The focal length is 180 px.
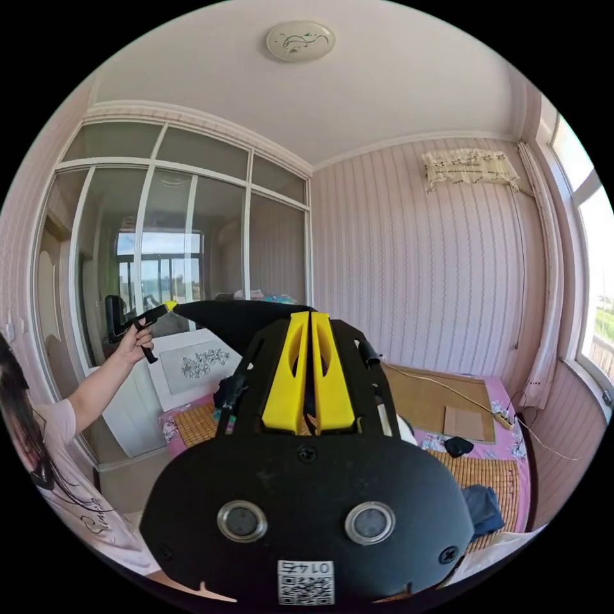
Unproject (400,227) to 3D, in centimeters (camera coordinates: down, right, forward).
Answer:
(-93.9, 100.2, 167.5)

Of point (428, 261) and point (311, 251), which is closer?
point (428, 261)

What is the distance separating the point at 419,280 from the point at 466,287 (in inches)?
20.06

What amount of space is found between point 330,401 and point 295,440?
0.022m

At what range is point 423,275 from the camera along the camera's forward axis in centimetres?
161.9

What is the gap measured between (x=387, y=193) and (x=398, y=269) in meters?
0.907

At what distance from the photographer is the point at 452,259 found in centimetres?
138.4

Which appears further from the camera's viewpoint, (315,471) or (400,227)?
(400,227)

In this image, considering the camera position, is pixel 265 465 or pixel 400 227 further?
pixel 400 227

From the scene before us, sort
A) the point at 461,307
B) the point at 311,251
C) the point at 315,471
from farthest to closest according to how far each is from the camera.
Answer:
the point at 311,251 → the point at 461,307 → the point at 315,471

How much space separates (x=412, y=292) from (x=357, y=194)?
136.6 centimetres

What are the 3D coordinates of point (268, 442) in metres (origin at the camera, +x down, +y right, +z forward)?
(0.040, -0.012, 0.047)

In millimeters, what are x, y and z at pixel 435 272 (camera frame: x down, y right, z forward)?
(-421, 1294, 1529)

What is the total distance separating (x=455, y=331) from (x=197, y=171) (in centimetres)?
297.0

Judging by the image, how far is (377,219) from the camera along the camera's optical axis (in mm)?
1826

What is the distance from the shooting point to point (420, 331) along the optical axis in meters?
1.727

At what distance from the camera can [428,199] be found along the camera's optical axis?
1393 mm

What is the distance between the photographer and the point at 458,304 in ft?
4.654

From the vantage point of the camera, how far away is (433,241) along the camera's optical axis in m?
1.477

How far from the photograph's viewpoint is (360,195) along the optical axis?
188.5 cm

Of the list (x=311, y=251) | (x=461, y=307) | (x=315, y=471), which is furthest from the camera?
(x=311, y=251)

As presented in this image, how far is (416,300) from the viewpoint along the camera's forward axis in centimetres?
170.8

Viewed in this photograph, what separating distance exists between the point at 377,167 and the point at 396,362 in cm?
239.7
